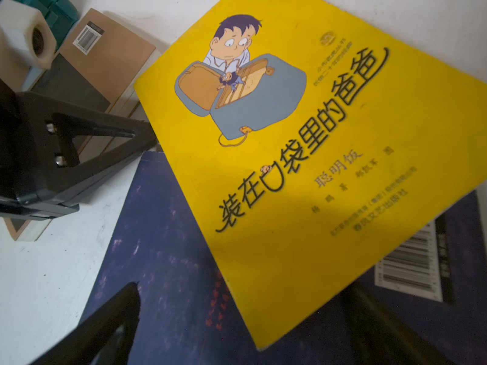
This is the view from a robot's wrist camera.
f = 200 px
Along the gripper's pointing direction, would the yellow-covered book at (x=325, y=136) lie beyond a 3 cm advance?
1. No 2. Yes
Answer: 2
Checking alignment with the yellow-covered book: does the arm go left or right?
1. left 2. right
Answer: 2
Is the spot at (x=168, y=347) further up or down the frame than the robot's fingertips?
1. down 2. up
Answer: 1
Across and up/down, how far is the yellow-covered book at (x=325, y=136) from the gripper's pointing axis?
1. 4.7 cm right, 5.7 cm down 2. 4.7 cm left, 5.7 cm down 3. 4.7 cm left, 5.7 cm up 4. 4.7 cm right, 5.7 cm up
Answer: 4
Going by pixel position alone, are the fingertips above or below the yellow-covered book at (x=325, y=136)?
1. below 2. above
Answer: 1
